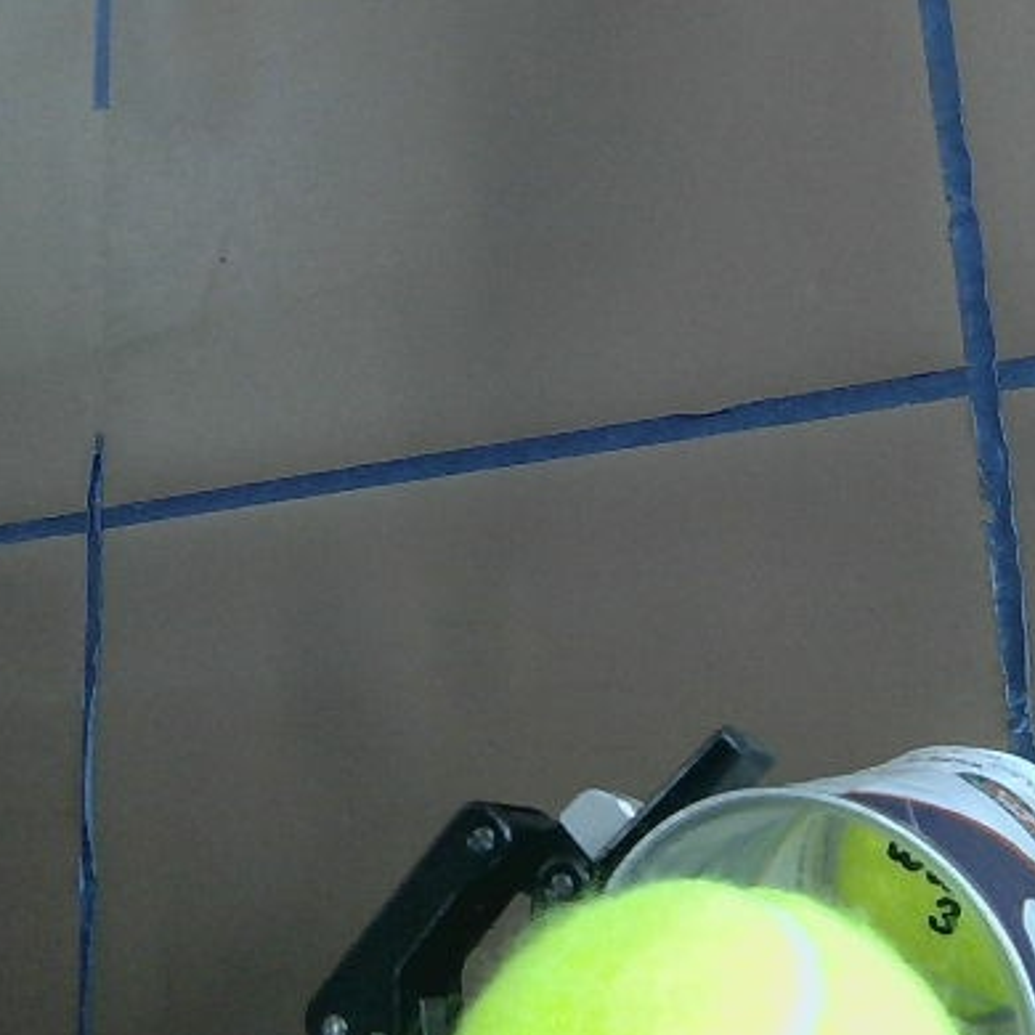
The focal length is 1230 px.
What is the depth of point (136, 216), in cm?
58.4
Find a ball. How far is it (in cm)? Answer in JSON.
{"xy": [696, 1007], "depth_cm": 12.6}
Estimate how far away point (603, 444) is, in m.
0.461
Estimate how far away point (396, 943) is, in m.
0.243
